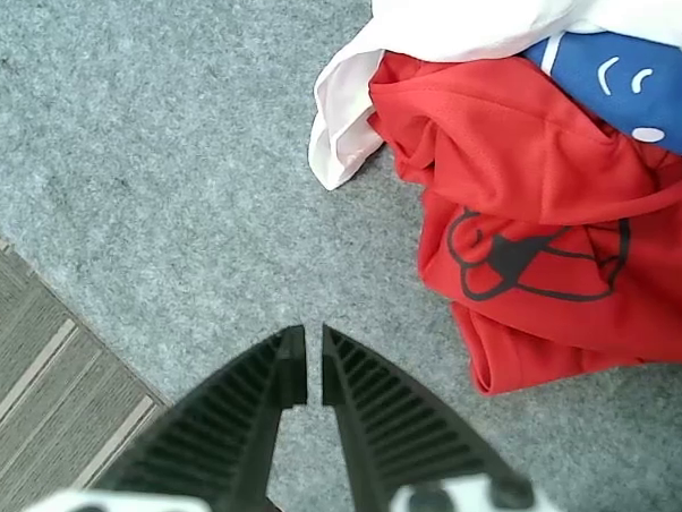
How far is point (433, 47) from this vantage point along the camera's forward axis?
19.1cm

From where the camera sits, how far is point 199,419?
96 millimetres

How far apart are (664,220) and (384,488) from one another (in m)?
0.197

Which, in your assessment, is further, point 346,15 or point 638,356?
point 346,15

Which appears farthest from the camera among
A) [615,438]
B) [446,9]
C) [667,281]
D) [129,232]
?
[129,232]

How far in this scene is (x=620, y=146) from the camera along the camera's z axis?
210mm

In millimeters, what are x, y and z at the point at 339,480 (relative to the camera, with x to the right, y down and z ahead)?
(-1, 120, 274)

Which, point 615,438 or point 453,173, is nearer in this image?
point 453,173

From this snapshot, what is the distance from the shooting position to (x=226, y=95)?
0.281 m

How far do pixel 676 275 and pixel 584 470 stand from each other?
105 mm

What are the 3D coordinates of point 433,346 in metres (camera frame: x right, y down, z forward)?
(0.048, 0.046, 0.265)

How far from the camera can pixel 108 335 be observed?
0.296m

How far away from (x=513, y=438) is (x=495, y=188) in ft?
0.441

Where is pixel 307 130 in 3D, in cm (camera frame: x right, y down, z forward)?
(-1.8, -6.7, 27.4)

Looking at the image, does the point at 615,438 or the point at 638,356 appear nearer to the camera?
the point at 638,356

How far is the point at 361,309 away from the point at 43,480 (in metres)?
1.158

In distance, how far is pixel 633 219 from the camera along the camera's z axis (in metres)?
0.228

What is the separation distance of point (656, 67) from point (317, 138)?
0.142 m

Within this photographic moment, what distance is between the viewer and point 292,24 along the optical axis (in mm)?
274

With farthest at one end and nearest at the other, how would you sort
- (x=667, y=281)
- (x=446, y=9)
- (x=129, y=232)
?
1. (x=129, y=232)
2. (x=667, y=281)
3. (x=446, y=9)

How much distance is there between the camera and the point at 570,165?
20.8 centimetres

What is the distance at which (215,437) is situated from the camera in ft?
0.301

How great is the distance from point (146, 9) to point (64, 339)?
968mm
